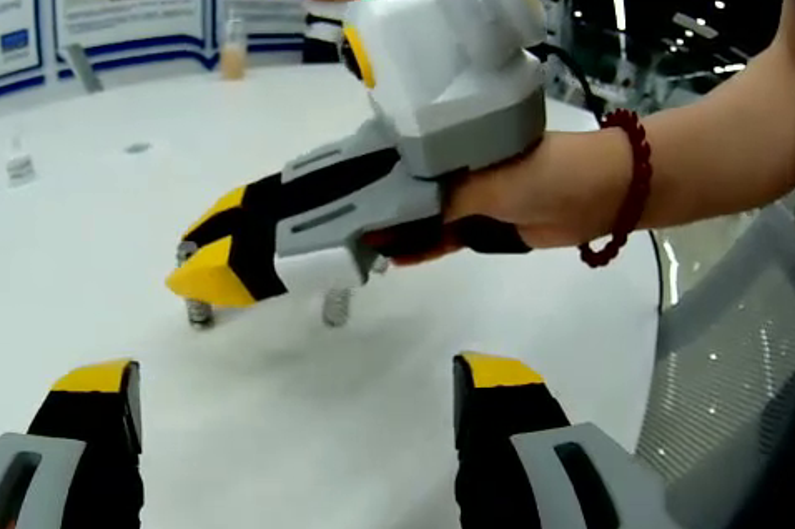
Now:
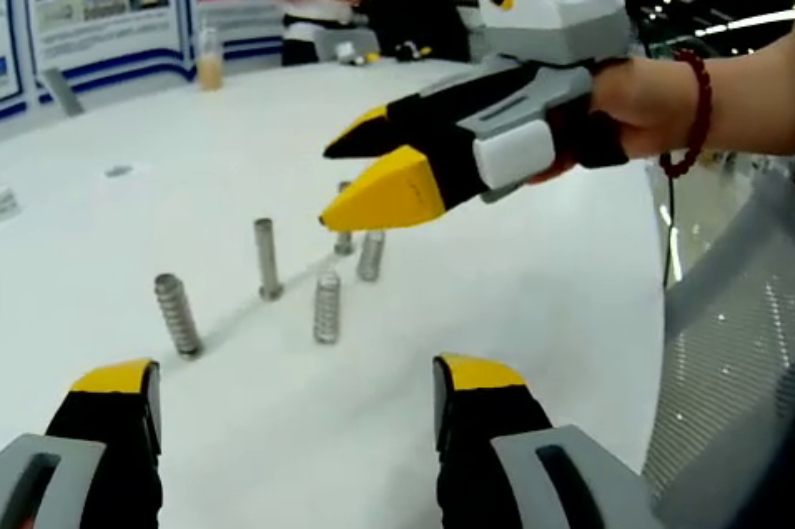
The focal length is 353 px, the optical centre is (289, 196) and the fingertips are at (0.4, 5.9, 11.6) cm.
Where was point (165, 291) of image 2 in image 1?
[185, 258]
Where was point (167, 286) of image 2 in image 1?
[187, 254]
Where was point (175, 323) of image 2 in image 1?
[190, 292]
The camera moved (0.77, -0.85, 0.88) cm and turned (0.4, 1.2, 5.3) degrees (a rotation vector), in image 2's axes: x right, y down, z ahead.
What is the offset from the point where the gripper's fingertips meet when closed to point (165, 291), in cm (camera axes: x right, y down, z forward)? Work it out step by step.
In image 1: (185, 258)
Lens distortion: too large to triangulate
Depth by eye ≈ 16.5 cm
Right of the camera ≈ -6.2 cm
Down from the camera ≈ 4.8 cm
Offset = (right, down, depth) − fingertips = (-6.2, 4.8, 16.5) − (0.4, 5.9, 11.6) = (-6.6, -1.1, 4.9) cm
Between the fingers? no
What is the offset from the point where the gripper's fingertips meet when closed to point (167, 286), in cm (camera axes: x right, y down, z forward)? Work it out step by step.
In image 1: (187, 254)
Lens distortion: too large to triangulate
Depth by eye ≈ 16.5 cm
Right of the camera ≈ -6.1 cm
Down from the camera ≈ 4.5 cm
Offset = (right, down, depth) − fingertips = (-6.1, 4.5, 16.5) − (0.4, 5.9, 11.6) = (-6.5, -1.4, 4.9) cm
Between the fingers? no
